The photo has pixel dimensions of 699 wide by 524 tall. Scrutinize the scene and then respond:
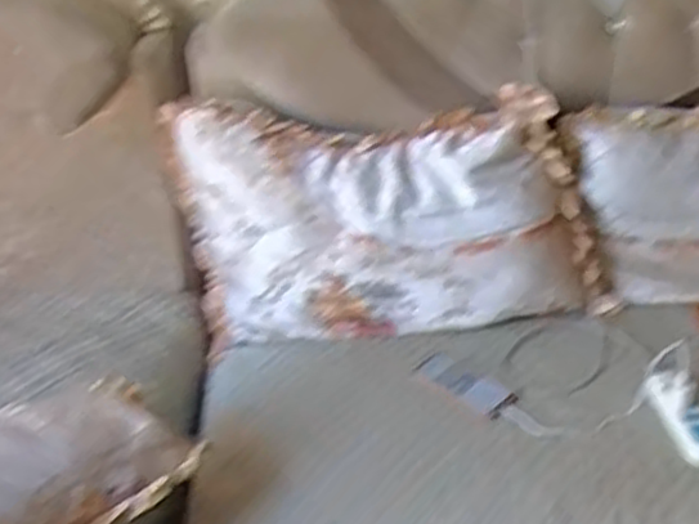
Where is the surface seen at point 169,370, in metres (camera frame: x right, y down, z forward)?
(-0.336, 0.202, 1.671)

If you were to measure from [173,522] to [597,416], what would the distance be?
2.177 feet

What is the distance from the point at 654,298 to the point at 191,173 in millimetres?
849

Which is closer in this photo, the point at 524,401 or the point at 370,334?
the point at 524,401

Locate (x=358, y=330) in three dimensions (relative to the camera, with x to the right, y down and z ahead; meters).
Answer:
(0.016, 0.119, 1.562)

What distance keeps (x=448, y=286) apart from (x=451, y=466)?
329 mm

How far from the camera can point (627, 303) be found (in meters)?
1.57

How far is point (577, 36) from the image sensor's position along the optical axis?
1.49 metres

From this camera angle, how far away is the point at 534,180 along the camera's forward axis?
4.867 feet

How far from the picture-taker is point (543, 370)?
1426mm

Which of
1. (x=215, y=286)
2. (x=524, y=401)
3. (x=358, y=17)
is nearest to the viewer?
(x=524, y=401)

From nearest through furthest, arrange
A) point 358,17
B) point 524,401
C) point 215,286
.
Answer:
point 524,401, point 358,17, point 215,286

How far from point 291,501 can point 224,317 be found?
0.50 metres

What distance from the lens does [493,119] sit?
4.971 ft

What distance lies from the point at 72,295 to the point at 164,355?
226 mm

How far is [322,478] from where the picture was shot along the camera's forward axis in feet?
4.19

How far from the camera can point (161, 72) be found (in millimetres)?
1650

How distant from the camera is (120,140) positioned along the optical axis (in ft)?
5.49

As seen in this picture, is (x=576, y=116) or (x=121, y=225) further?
(x=121, y=225)

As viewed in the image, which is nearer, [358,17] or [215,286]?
[358,17]

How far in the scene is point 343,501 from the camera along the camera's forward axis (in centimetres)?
125.2

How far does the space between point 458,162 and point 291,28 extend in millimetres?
415

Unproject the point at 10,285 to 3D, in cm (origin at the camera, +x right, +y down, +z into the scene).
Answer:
(-67.0, 4.6, 177.4)
